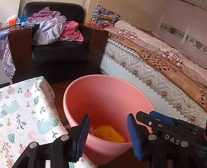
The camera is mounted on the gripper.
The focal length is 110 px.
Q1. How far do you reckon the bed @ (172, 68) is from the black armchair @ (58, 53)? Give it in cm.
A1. 95.0 centimeters

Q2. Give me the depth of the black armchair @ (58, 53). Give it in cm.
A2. 84.4 centimeters

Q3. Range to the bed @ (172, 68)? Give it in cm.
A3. 76.5 centimeters

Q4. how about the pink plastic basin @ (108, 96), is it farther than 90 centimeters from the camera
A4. no

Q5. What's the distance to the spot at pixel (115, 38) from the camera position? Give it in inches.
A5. 42.4 inches

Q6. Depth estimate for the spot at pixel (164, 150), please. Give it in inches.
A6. 2.3 inches

